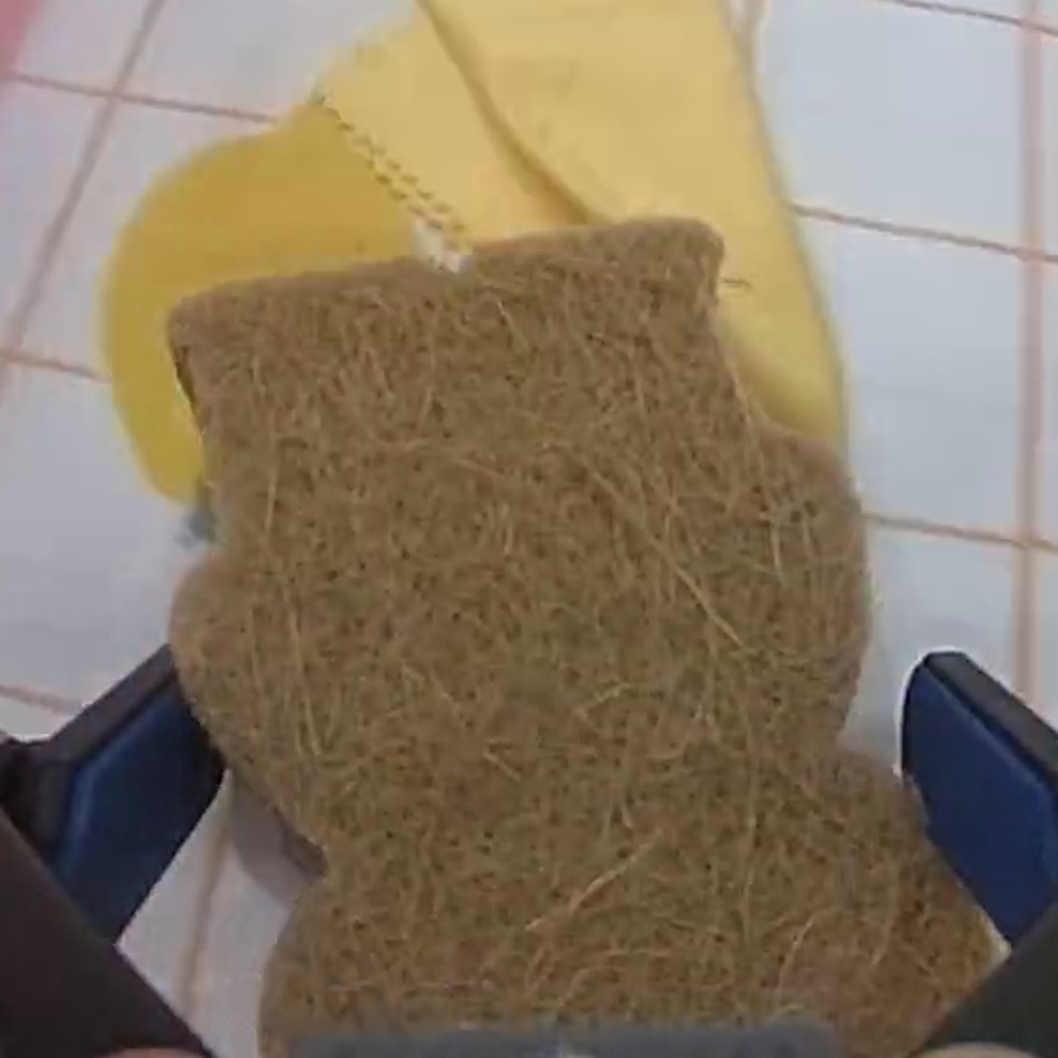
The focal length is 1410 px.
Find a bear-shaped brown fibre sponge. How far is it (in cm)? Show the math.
Position in the image: (523, 620)
Edge pixels: (226, 755), (867, 611)
Span in pixels = √((867 − 226)² + (755 − 611)²) = 657 px
Actual span ≈ 6.0 cm
Distance = focal length × actual span / span in pixels = 1410 × 6.0 / 657 = 12.9 cm
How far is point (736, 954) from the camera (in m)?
0.108
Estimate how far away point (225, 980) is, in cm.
14.9
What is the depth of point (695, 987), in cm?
10.6
